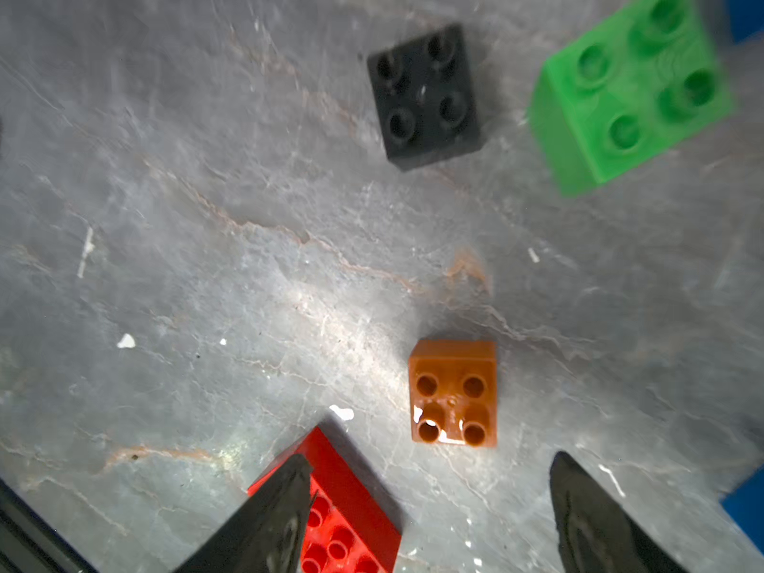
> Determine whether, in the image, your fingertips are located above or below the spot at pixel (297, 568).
above
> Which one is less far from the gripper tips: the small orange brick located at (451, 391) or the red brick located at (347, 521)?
the small orange brick
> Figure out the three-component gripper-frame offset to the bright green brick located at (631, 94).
right 4.6cm, up 9.2cm, forward 2.3cm
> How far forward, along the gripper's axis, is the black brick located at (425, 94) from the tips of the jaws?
5.2cm
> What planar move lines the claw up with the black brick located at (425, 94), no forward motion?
left 0.2cm, up 9.3cm
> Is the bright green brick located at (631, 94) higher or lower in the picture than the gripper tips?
higher
